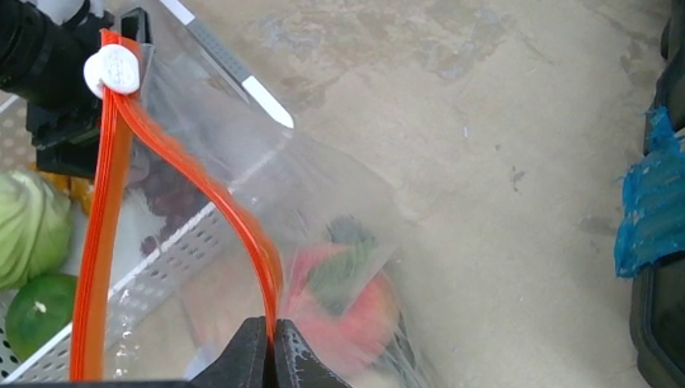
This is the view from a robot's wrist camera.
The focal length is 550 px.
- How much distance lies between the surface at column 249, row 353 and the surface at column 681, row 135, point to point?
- 26.8 centimeters
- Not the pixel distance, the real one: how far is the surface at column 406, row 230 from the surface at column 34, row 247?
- 28.8 centimeters
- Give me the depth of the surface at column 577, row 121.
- 44.1 centimeters
